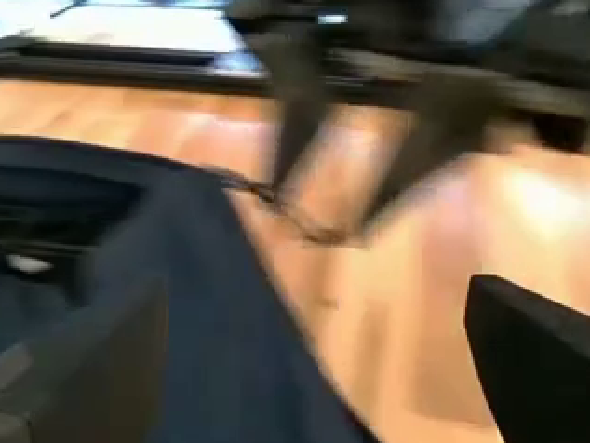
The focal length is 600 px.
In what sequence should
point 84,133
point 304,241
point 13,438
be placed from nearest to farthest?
point 13,438, point 304,241, point 84,133

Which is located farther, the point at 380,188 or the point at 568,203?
the point at 568,203

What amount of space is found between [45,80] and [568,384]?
727 mm

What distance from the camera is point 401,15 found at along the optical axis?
25.0 cm

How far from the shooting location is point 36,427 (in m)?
0.060

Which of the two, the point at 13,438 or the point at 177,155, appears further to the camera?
the point at 177,155

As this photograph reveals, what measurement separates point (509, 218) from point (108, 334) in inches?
17.11

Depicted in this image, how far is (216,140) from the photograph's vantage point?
22.40 inches

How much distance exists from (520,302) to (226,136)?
1.640 feet

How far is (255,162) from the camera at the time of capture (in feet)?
1.744

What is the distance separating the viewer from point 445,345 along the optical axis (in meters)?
0.356

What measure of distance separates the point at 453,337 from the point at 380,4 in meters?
0.201

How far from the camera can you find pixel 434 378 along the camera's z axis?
0.334 meters

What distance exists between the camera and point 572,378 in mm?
78

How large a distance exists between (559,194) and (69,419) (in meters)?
0.497

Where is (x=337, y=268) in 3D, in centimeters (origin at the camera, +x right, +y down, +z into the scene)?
(2.8, 3.2, 41.3)

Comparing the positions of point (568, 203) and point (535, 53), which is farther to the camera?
point (568, 203)

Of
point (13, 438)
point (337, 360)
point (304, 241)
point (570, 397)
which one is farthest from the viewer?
point (304, 241)

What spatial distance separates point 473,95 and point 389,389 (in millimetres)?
167

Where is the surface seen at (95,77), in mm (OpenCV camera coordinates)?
(-233, -168, 684)

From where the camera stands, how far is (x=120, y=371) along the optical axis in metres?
0.082

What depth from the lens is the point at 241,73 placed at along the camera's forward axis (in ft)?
2.136

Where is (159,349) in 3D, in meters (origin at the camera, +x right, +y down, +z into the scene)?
(-0.023, 0.021, 0.101)
